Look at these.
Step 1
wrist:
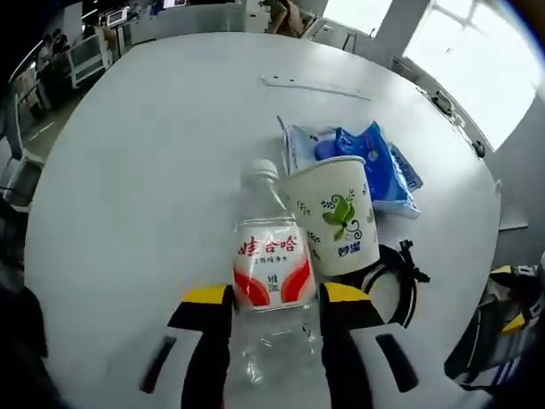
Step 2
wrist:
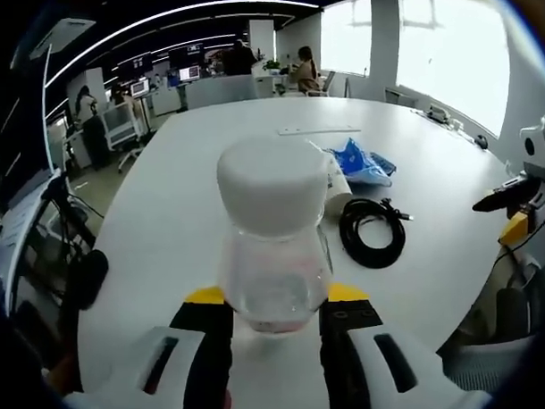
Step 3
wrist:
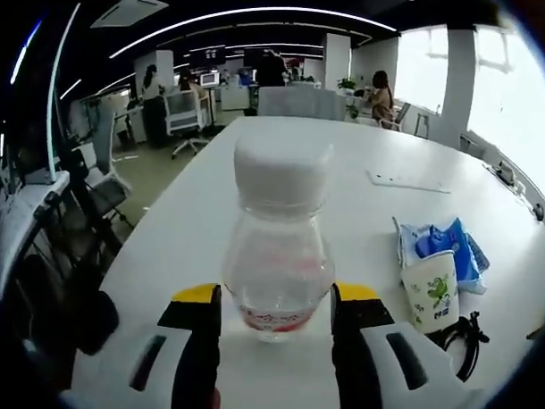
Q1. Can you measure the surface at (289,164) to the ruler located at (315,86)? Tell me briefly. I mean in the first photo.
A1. About 273 mm, straight-line.

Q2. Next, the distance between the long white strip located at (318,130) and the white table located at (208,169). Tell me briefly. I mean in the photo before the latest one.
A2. Roughly 350 mm.

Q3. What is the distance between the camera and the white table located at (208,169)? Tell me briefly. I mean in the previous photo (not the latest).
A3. Close to 381 mm.

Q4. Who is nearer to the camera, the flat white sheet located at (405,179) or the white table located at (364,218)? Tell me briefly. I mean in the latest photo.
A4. I'd say the white table.

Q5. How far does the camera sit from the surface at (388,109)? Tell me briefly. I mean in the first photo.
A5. Approximately 387 mm.

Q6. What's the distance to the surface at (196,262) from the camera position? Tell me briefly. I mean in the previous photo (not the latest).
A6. 217 mm or so.

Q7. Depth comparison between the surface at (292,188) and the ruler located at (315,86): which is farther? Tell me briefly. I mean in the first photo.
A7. The ruler located at (315,86) is further.

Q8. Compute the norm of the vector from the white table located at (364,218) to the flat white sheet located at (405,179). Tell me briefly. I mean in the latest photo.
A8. Close to 229 mm.

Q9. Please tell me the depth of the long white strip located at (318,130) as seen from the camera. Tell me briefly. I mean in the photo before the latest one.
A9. 535 mm.

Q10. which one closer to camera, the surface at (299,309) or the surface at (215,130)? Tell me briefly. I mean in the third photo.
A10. the surface at (299,309)

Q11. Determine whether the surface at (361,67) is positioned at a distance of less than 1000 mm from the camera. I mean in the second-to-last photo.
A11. No

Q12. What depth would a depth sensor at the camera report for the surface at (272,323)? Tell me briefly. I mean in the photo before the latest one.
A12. About 80 mm from the camera.

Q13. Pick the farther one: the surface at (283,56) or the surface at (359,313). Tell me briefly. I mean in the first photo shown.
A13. Probably the surface at (283,56).

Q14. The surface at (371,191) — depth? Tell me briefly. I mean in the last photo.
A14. Roughly 348 mm from the viewpoint.

